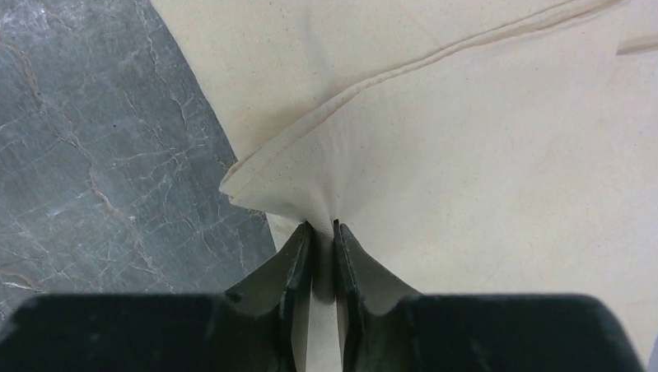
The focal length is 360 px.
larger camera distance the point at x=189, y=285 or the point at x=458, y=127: The point at x=189, y=285
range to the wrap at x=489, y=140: 191 millimetres
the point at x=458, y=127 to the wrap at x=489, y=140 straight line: 23 millimetres
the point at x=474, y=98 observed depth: 178 millimetres
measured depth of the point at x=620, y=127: 216 millimetres
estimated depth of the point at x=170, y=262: 205 millimetres
